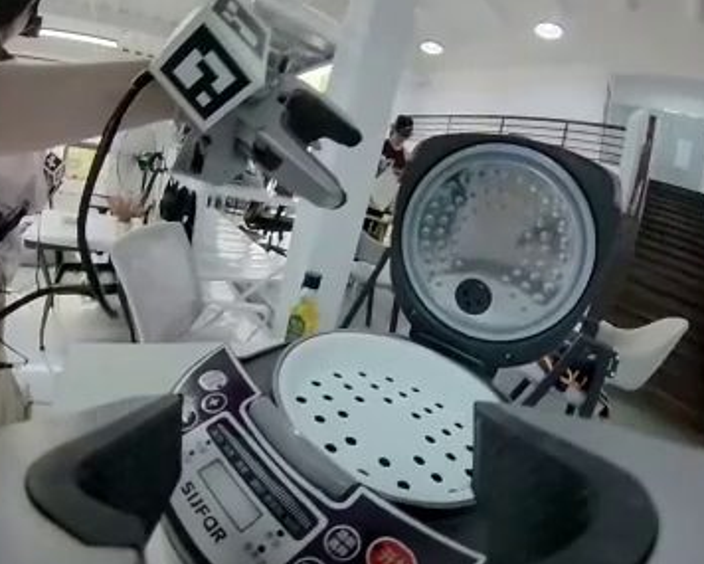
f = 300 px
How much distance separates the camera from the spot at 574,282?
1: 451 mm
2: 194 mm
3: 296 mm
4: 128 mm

3

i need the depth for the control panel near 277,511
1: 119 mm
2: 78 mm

1

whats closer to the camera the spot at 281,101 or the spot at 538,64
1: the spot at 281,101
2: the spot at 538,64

1

